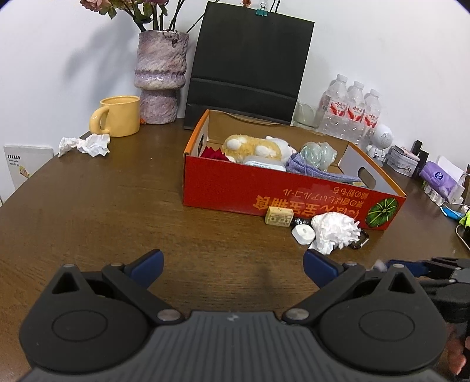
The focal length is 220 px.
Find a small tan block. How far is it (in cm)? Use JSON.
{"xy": [279, 217], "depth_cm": 26.5}
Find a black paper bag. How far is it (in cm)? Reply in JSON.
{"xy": [250, 68], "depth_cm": 43.7}
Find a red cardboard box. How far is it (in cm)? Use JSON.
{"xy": [223, 188], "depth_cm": 25.5}
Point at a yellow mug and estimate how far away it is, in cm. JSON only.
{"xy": [118, 116], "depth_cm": 39.4}
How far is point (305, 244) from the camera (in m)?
0.253
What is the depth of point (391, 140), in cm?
56.2
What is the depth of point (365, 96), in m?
0.549
